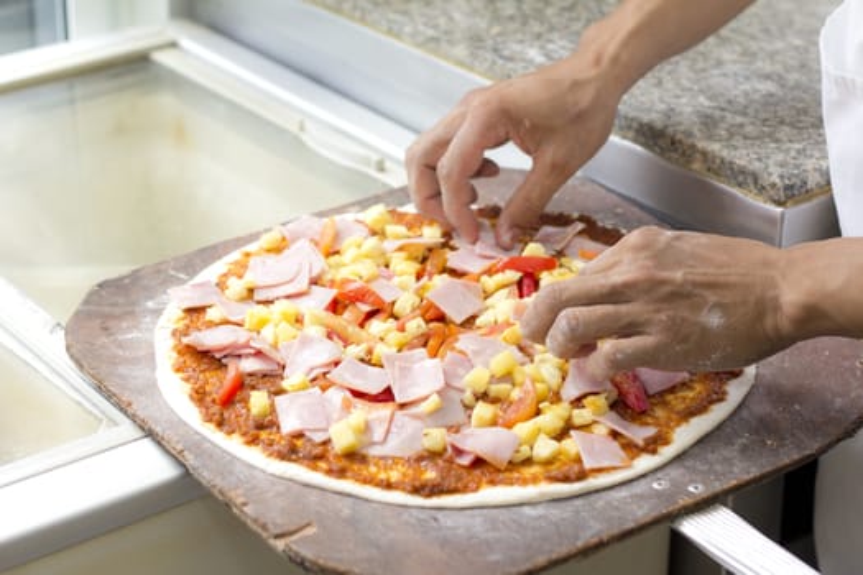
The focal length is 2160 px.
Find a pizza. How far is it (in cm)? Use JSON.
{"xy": [416, 363], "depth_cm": 127.4}
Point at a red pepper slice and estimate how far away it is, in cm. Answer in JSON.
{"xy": [528, 263], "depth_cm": 137.4}
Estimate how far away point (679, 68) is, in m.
1.574
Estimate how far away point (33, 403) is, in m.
1.298
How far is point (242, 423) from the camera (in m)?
1.239
